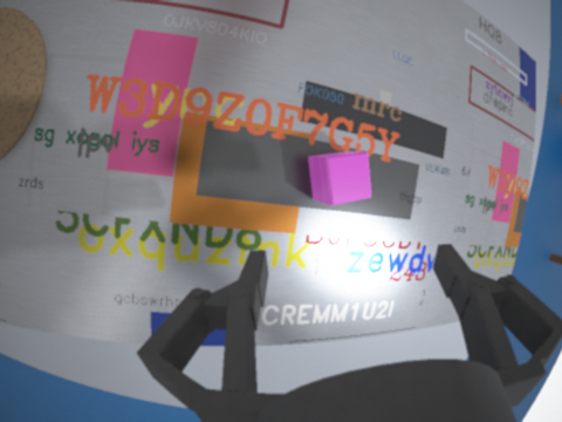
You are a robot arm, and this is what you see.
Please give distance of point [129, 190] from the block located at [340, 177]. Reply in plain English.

My estimate is 12.1 centimeters.

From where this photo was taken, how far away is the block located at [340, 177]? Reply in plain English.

The depth is 17.3 centimeters.

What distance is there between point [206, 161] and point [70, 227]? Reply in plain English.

Roughly 9.2 centimeters.

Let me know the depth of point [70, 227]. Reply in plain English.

The camera is 15.6 centimeters from point [70, 227].

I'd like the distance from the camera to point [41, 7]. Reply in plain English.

Looks like 12.5 centimeters.

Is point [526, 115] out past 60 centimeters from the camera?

no

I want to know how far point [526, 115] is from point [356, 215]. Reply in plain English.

My estimate is 25.6 centimeters.

